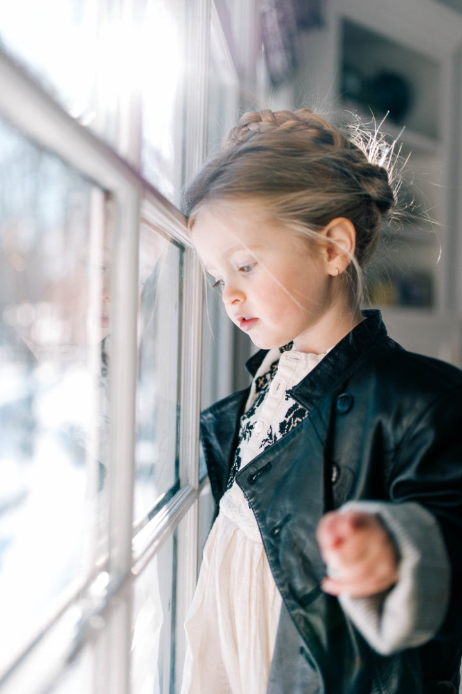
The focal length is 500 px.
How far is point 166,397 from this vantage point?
0.81 metres

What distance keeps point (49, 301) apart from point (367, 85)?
8.26 ft

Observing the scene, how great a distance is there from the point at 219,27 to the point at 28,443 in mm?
1020

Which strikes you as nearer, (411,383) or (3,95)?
(3,95)

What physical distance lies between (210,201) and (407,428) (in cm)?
39

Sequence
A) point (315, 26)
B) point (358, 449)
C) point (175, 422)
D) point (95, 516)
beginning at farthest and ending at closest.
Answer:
point (315, 26) → point (175, 422) → point (358, 449) → point (95, 516)

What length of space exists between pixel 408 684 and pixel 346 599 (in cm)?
26

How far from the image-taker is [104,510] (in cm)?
52

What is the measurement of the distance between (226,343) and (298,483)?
772mm

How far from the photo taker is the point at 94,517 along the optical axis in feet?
1.66

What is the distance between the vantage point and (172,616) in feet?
2.75

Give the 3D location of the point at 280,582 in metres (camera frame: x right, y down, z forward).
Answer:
(0.06, 0.29, 0.61)

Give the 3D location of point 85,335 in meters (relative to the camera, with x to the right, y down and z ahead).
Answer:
(-0.14, -0.01, 0.49)

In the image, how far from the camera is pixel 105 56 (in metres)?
0.49

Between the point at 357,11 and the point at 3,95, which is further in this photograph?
the point at 357,11

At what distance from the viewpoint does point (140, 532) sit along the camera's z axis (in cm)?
64

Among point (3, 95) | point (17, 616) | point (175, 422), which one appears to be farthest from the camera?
point (175, 422)

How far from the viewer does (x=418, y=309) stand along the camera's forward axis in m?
2.56

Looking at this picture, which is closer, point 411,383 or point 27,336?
point 27,336

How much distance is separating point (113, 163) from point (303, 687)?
63cm

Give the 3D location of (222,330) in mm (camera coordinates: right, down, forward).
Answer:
(-22, -46, 1359)

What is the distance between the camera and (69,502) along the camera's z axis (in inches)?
18.5

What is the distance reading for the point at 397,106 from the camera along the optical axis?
8.29 ft
